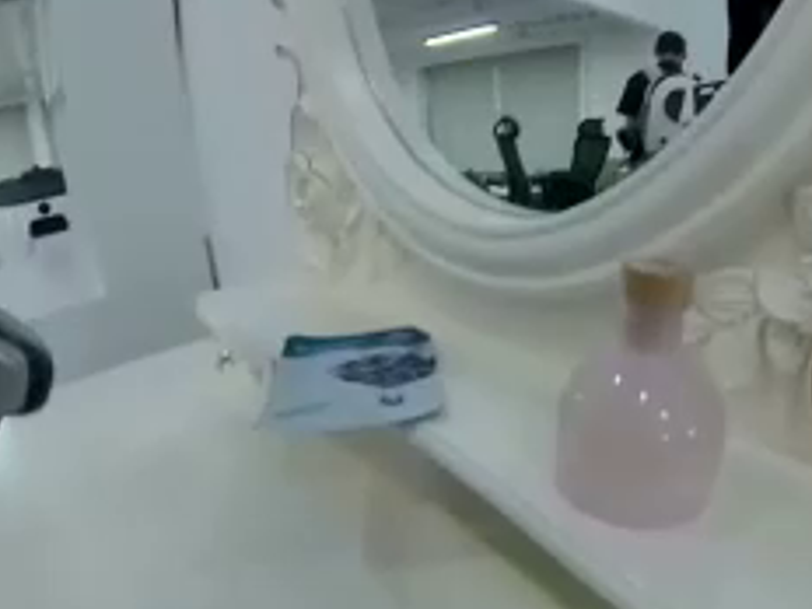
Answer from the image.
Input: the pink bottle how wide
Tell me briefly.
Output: 0.069 m wide.
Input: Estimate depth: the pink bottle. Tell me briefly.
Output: Around 0.210 m.
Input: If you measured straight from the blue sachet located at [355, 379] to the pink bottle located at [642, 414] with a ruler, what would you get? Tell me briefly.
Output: I'd say 0.202 m.
